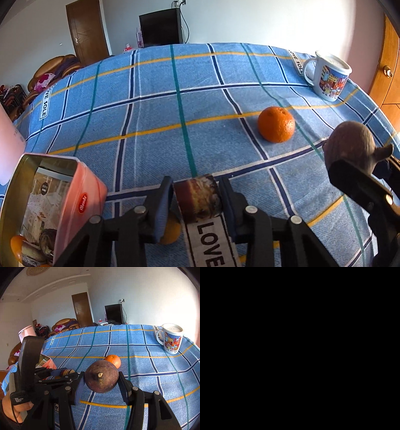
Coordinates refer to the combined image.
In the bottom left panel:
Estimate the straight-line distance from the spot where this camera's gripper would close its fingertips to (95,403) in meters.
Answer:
0.066

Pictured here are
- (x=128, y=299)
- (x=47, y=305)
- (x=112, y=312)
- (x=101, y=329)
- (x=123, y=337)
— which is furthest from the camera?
(x=47, y=305)

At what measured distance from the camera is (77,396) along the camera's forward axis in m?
0.067

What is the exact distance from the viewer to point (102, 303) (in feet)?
7.785

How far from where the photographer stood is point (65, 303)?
124.88 inches

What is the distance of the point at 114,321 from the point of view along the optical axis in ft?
5.672

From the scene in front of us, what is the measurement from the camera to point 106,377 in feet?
0.298

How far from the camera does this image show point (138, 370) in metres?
0.182

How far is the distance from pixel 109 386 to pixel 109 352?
0.627 ft

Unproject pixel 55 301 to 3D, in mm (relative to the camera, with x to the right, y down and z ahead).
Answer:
(-2468, -2801, 2874)

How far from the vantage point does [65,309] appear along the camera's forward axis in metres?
3.357

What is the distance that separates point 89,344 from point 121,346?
0.465 ft

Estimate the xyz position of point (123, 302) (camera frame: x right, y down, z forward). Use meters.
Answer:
(0.485, -1.072, 1.334)

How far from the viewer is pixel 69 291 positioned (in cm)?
290.8

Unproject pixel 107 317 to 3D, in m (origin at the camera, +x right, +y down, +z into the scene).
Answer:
(0.175, -1.015, 2.000)

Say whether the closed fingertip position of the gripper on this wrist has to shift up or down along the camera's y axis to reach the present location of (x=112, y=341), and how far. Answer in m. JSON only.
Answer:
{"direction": "up", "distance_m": 0.086}

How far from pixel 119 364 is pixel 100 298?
2.885m

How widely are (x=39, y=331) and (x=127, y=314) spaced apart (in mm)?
3997

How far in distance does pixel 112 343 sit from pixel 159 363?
0.202m

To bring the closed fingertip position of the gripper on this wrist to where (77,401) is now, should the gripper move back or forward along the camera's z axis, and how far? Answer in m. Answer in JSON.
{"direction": "back", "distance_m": 0.065}

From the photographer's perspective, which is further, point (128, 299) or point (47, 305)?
point (47, 305)

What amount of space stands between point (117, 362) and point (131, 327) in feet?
0.736

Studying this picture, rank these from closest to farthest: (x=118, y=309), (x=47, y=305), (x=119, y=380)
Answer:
(x=119, y=380) < (x=118, y=309) < (x=47, y=305)

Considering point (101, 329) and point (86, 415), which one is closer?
point (86, 415)

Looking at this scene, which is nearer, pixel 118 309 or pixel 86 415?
pixel 86 415

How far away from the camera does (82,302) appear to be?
3529 mm

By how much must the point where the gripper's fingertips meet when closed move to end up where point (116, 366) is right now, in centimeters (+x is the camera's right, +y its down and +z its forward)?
(3.9, -0.3, 6.3)
